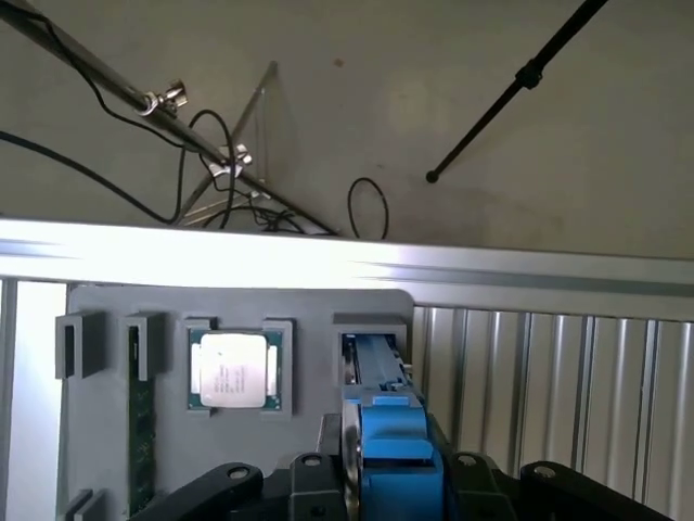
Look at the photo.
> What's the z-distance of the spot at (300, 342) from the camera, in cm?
25.5 centimeters
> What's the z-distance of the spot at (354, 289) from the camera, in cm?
25.7 centimeters
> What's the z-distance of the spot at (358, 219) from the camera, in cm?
109.9 centimeters
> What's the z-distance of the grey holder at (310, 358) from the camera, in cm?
25.6 centimeters
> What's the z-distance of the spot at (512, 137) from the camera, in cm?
111.2 centimeters
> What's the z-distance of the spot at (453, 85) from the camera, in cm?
110.7 centimeters
